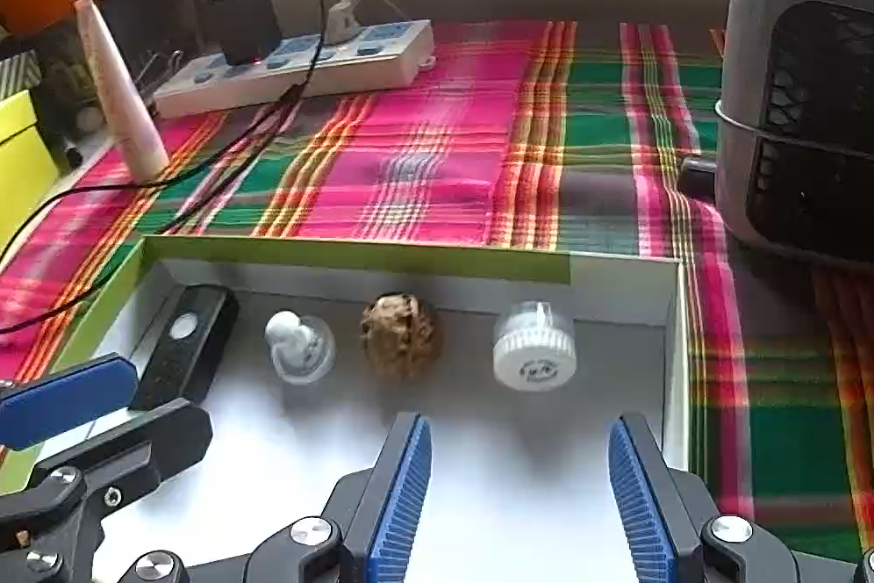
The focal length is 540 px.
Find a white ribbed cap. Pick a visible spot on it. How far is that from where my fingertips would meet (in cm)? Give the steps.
Where the fingertips would meet: at (518, 439), depth ≈ 12.9 cm
White ribbed cap: at (534, 357), depth ≈ 16.6 cm
Forward = object depth - fingertip depth = 16.6 - 12.9 = 3.7 cm
Right of the fingertips ≈ 0.5 cm
Down from the fingertips ≈ -1.6 cm
Distance = sqrt(forward^2 + right^2 + down^2) = sqrt(3.7^2 + 0.5^2 + (-1.6)^2) = 4.1 cm
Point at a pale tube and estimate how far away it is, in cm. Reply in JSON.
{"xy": [120, 98], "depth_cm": 27.7}
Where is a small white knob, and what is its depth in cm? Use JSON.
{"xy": [297, 346], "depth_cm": 18.1}
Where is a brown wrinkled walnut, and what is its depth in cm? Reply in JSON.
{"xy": [401, 335], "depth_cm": 17.4}
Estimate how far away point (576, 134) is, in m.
0.294
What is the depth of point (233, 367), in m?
0.201
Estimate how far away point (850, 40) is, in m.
0.136
